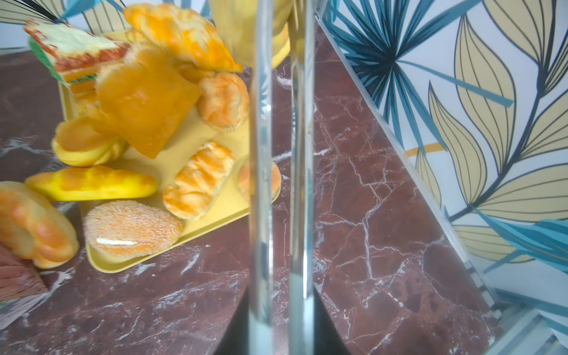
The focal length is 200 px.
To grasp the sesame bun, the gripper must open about 6.7cm.
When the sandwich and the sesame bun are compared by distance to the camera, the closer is the sesame bun.
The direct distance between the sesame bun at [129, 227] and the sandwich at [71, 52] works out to 24.7cm.
